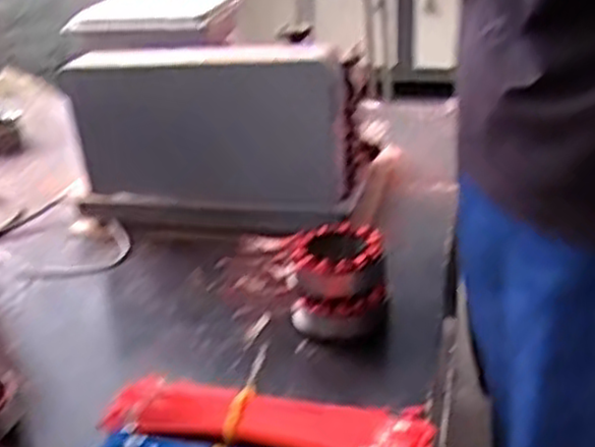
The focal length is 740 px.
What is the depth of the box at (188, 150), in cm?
80.7
